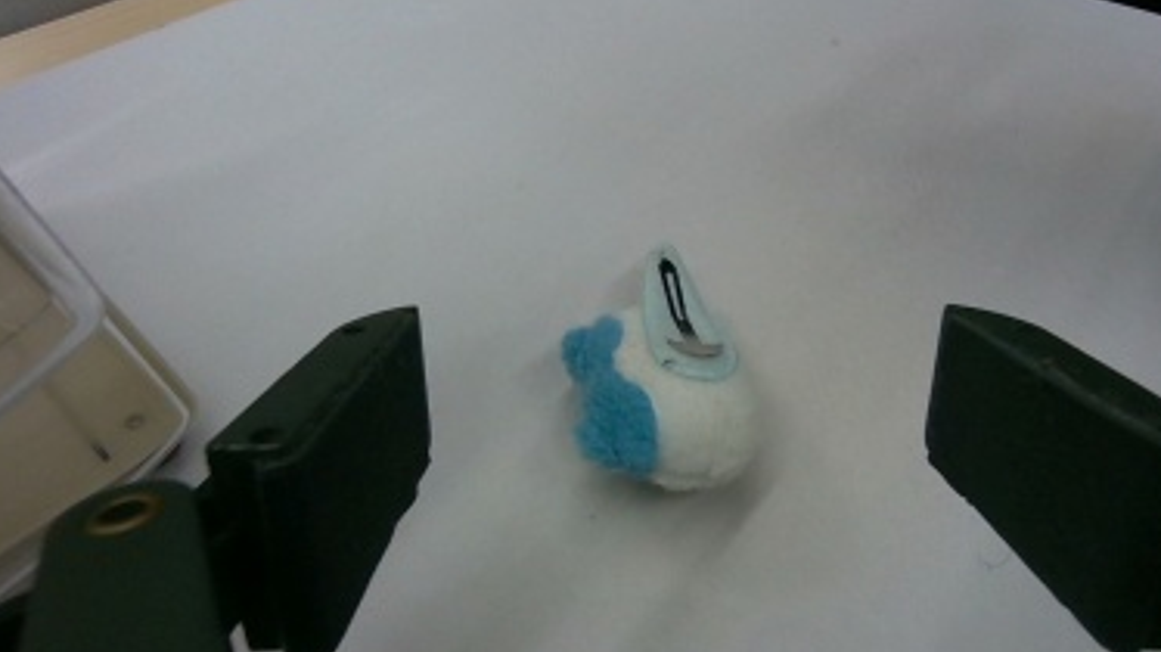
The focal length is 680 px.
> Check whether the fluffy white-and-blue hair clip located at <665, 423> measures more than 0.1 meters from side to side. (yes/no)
no
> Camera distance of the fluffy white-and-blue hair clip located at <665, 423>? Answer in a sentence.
The z-distance from the camera to the fluffy white-and-blue hair clip located at <665, 423> is 0.188 meters.
